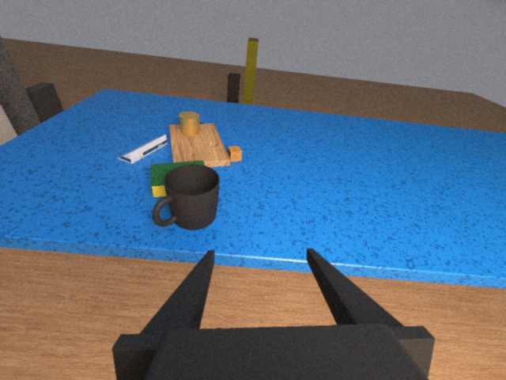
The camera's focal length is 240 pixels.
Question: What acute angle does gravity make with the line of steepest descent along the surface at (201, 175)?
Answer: 2°.

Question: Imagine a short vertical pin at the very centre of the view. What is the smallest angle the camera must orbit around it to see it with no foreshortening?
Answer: 38°.

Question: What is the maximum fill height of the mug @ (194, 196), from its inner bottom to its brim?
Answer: 0.076 m.

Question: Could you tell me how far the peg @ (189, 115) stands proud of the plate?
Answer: 0.046 m.

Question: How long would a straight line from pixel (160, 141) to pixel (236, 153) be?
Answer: 0.195 m.

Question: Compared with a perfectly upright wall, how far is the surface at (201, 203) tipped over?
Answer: 2°.

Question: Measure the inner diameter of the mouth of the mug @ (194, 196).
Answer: 0.084 m.

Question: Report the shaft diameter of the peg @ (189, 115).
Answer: 0.053 m.

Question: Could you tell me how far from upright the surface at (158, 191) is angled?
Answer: 1°.

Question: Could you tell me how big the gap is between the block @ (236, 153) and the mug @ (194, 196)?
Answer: 0.153 m.

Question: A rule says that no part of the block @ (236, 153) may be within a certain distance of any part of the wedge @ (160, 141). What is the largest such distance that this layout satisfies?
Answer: 0.164 m.

